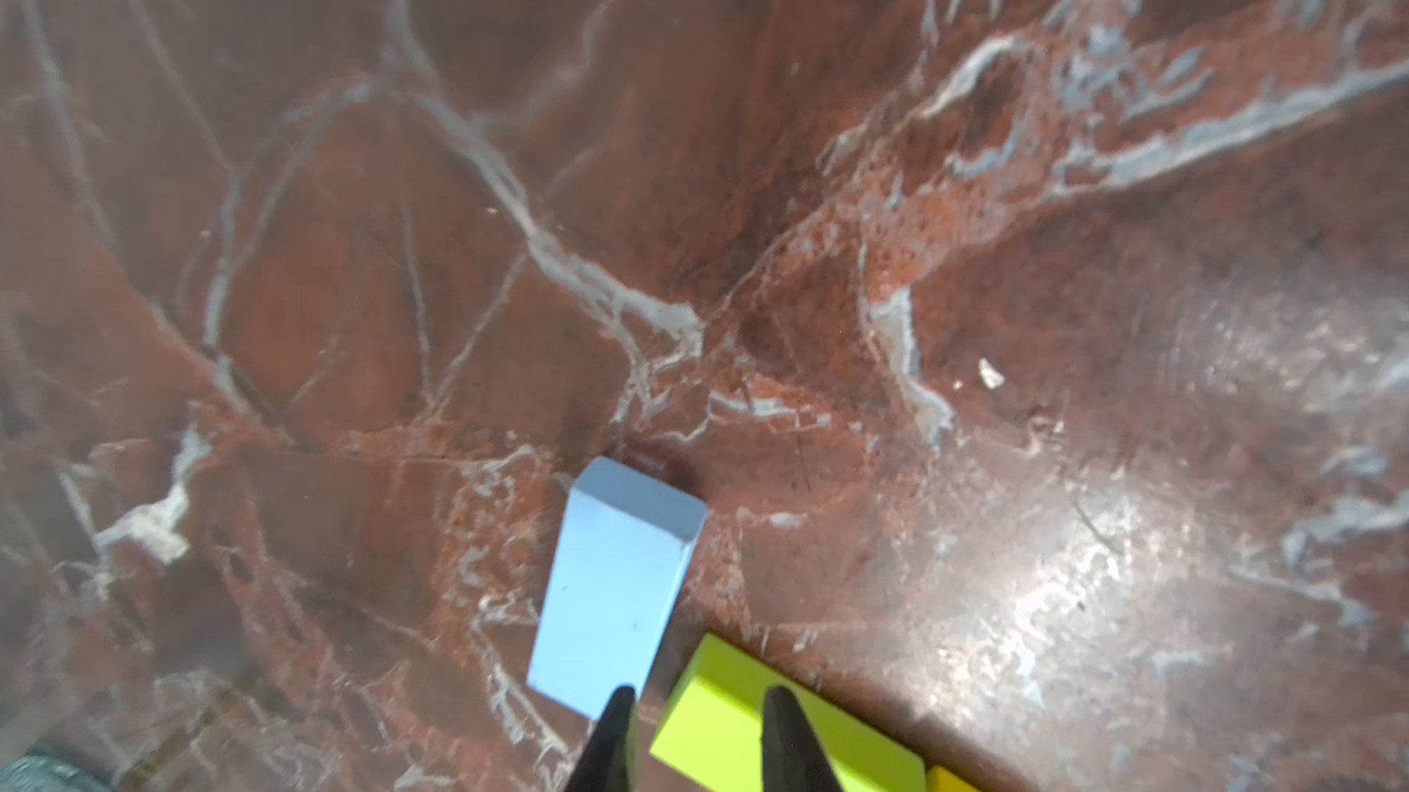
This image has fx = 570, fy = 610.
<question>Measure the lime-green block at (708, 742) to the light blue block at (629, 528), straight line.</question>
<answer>Approx. 2.2 in</answer>
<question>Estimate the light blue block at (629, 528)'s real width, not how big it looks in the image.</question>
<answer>Approx. 1.1 in</answer>
